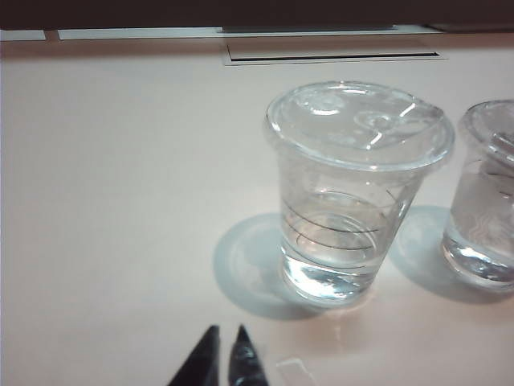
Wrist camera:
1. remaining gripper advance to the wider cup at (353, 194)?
Roughly 90 mm
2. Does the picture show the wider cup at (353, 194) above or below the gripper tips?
Above
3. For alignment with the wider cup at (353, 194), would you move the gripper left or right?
Right
